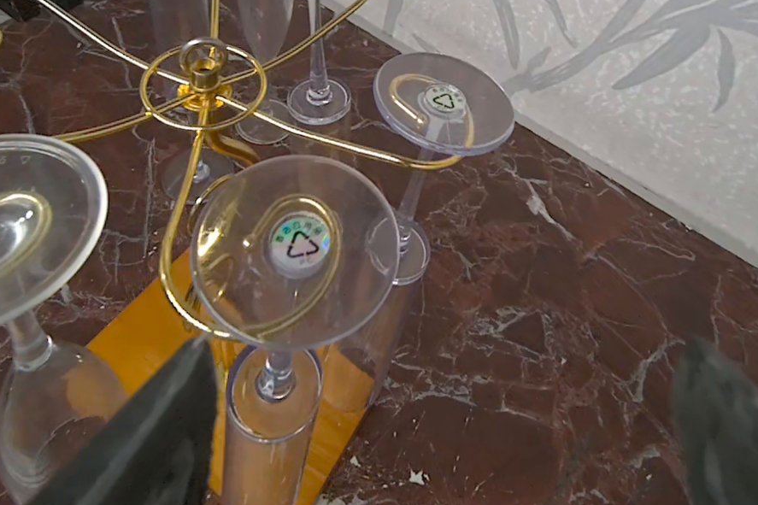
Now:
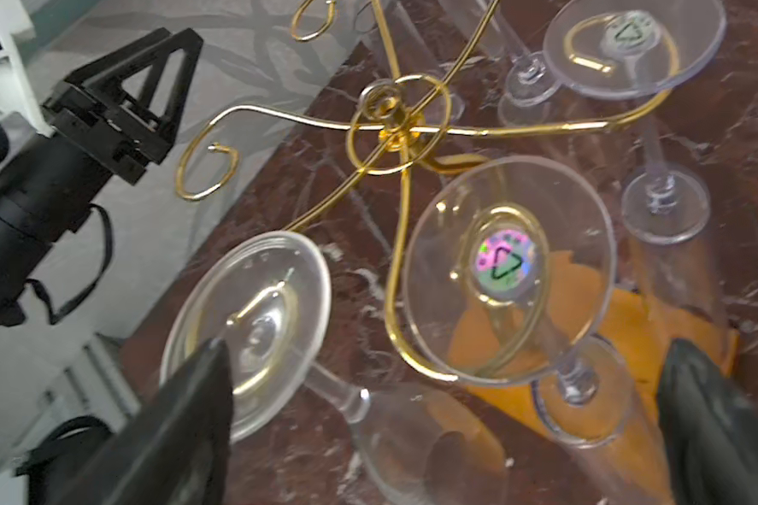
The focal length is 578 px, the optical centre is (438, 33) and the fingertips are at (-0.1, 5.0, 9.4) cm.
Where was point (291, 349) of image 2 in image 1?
[29, 267]
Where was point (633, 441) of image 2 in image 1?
[288, 460]
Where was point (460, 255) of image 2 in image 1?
[258, 226]
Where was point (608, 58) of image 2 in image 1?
[422, 112]
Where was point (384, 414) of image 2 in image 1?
[52, 373]
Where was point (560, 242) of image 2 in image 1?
[353, 243]
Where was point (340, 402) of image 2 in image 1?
[22, 343]
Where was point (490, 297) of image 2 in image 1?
[279, 270]
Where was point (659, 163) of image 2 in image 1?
[407, 215]
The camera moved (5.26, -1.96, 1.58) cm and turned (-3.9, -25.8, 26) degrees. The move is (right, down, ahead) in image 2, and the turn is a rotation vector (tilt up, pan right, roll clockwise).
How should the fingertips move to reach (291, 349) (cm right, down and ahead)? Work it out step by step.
Same point in image 1: (29, 267)
Lens distortion: small
Without the rotation = (29, 267) rotated by (3.9, 25.8, -26) degrees = (445, 271)
Disparity in x = 445 − 291 = 154 px
Pixels from centre = 445 − 438 = 7 px
Depth = (focal length × move right − pixels from centre × move ahead) ÷ disparity = (578 × 5.26 − 7 × 1.58) ÷ 154 = (3040.28 − 11.06) ÷ 154 = 3029.22 ÷ 154 = 19.7 cm
Right of the camera ≈ -5.0 cm
Down from the camera ≈ 10.1 cm
Offset = (right, down, depth) − fingertips = (-5.0, 10.1, 19.7) − (-0.1, 5.0, 9.4) = (-4.9, 5.1, 10.3) cm
Is that point where the fingertips would close? no
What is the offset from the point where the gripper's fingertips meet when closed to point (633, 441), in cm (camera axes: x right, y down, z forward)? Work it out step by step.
Same point in image 1: (288, 460)
Lens distortion: small, but non-square pixels can throw off triangulation
Depth by eye ≈ 26.0 cm
Right of the camera ≈ 8.8 cm
Down from the camera ≈ 17.2 cm
Offset = (right, down, depth) − fingertips = (8.8, 17.2, 26.0) − (-0.1, 5.0, 9.4) = (8.9, 12.2, 16.6) cm
Is that point where the fingertips would close? no
